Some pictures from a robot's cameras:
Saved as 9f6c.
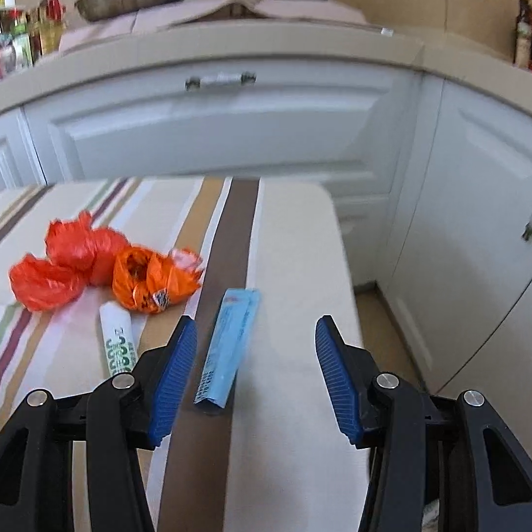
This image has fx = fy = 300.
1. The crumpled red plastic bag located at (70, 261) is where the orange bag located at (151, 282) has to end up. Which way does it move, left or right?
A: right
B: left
B
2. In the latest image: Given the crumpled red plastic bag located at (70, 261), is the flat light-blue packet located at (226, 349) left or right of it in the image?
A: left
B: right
B
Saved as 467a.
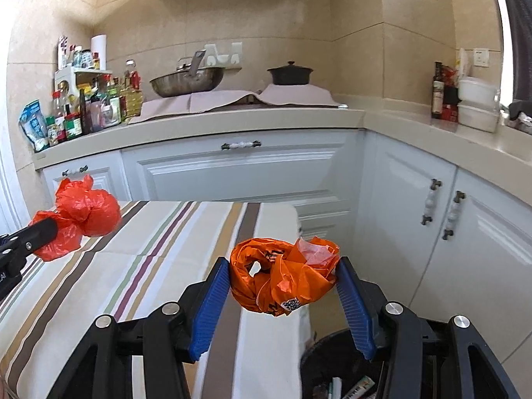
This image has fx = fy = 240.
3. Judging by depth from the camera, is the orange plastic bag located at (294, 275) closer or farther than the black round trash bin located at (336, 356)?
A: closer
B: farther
A
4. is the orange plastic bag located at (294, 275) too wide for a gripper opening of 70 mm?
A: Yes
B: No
B
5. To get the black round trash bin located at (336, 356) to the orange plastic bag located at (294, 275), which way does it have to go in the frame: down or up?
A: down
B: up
B
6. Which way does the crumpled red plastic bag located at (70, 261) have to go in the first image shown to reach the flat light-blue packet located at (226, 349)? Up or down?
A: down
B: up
A
